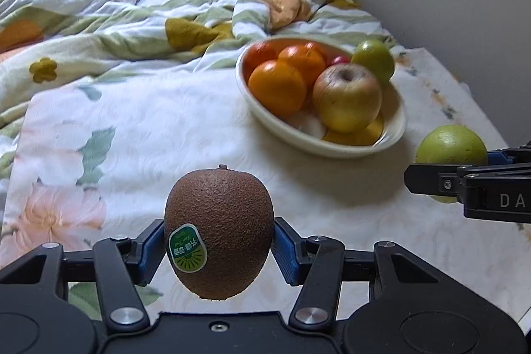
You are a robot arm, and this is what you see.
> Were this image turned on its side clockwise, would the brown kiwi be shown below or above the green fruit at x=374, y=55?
above
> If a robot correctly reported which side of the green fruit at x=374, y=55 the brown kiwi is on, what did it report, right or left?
left
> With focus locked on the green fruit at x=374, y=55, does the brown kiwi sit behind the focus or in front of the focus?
in front of the focus
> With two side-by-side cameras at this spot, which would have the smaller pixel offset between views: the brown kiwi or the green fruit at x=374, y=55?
the green fruit
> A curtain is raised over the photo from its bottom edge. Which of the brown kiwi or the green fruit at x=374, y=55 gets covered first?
the brown kiwi
